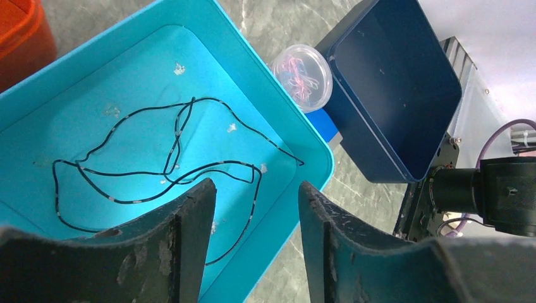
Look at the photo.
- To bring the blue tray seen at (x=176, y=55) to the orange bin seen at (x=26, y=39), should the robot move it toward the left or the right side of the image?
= left
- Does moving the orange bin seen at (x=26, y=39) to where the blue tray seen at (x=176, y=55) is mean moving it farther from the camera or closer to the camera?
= farther
